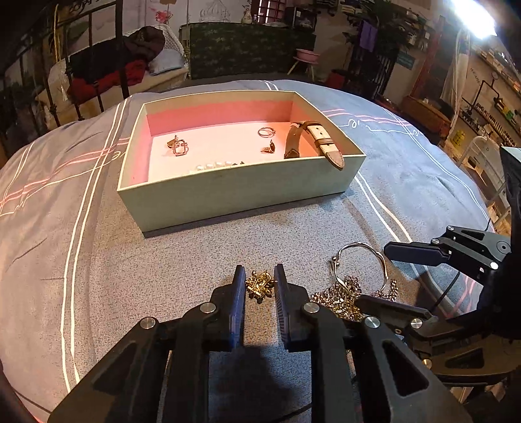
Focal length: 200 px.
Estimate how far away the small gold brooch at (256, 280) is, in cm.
13.1
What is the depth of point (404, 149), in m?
0.30
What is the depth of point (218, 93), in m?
0.20
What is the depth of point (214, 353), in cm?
9.5
